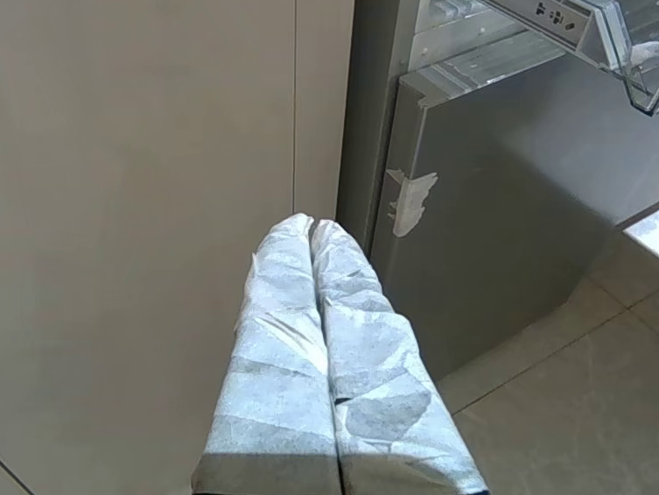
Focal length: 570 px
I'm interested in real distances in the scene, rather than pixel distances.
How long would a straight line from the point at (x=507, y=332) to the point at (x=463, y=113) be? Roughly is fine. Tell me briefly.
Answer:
Straight line: 755 mm.
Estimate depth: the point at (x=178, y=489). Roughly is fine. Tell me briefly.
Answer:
I'd estimate 1107 mm.
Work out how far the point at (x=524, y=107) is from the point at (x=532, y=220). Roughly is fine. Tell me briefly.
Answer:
Somewhere around 280 mm.
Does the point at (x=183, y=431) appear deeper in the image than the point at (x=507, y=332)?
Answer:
no
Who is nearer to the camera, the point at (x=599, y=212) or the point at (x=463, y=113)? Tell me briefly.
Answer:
The point at (x=463, y=113), I think.
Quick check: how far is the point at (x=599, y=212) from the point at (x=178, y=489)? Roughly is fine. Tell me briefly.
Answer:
Estimated: 949 mm.
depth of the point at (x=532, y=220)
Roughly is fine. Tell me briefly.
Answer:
924 mm, roughly.
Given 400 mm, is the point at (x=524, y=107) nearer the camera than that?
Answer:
no
